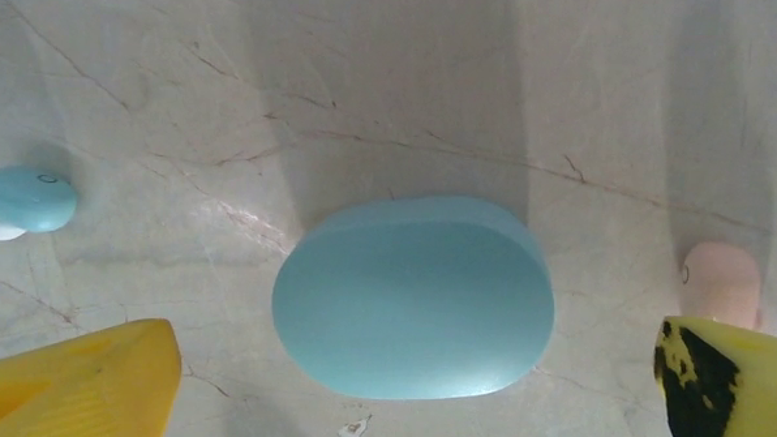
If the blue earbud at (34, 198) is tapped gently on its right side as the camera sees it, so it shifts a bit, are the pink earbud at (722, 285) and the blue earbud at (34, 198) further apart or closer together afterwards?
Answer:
further apart
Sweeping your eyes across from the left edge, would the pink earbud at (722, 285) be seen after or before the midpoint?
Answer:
after
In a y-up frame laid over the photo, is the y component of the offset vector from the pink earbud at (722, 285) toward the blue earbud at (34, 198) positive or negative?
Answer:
positive
